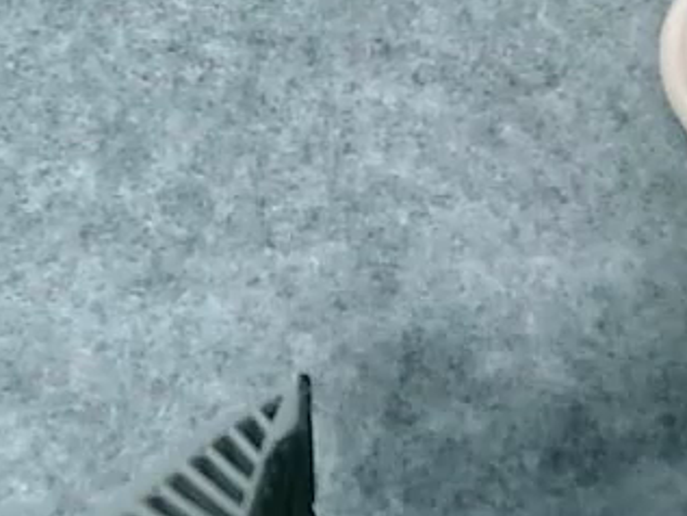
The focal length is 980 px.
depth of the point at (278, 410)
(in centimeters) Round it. 12
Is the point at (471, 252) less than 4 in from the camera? no
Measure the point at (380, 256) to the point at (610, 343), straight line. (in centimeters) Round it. 3
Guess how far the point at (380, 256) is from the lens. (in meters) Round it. 0.14
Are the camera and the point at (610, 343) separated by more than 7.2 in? no
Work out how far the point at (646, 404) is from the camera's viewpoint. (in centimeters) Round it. 13
